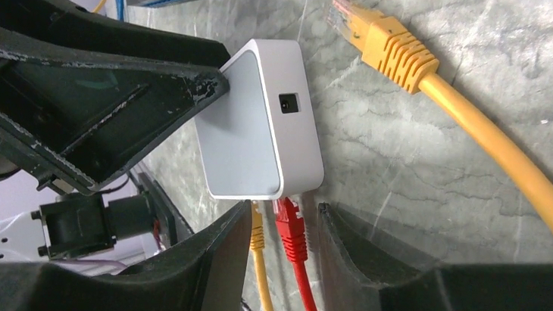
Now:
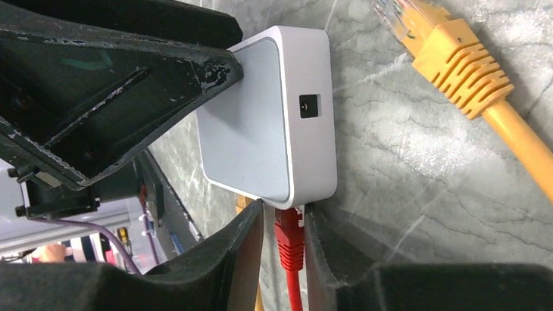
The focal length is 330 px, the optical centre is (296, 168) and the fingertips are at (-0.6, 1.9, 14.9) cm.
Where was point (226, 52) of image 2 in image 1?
[214, 69]
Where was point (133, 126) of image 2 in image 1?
[136, 137]
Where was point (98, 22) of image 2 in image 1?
[107, 50]
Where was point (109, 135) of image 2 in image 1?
[115, 147]
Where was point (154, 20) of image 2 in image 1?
[154, 48]
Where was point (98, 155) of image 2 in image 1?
[105, 164]
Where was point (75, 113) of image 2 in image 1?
[86, 126]
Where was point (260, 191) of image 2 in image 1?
[255, 189]
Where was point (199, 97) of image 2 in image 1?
[192, 108]
